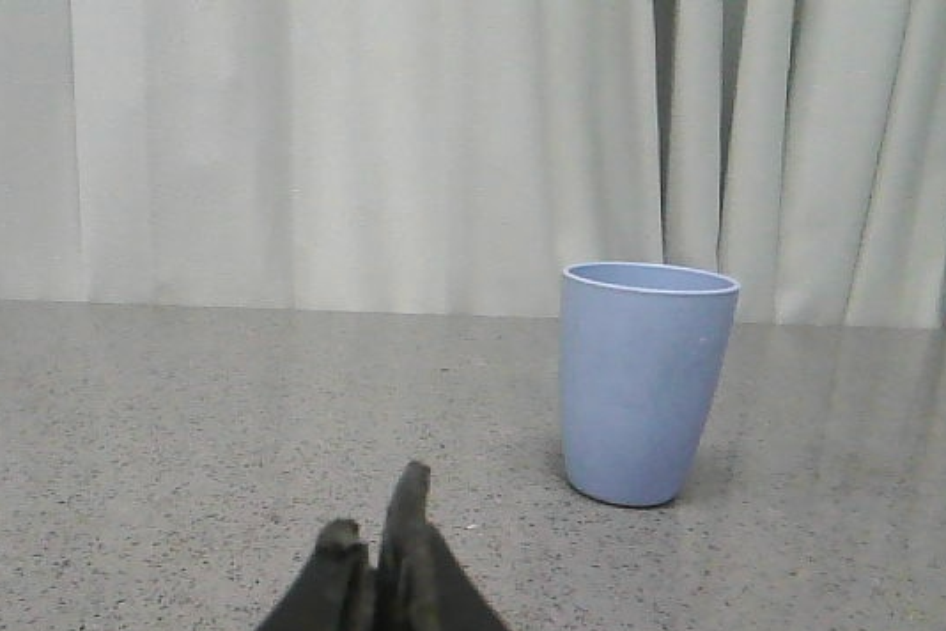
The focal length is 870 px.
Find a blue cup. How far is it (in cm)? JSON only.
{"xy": [645, 327], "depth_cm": 37.2}
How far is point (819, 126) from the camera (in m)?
0.767
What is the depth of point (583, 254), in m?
0.786
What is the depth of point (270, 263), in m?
0.778
